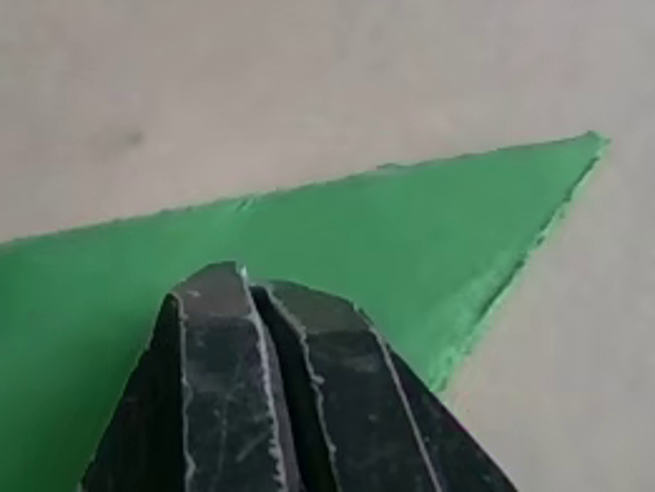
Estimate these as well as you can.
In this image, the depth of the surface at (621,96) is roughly 13.3 cm.
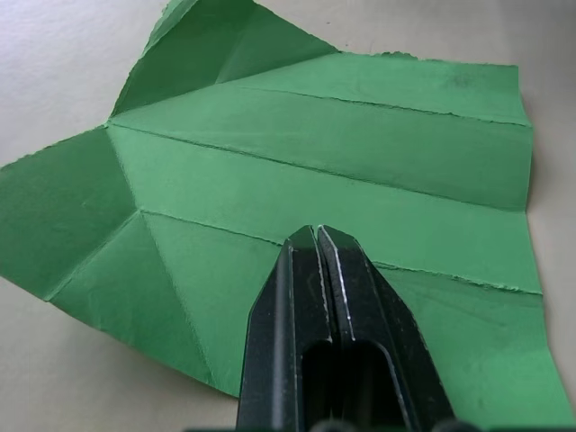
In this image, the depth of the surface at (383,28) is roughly 17.9 cm.
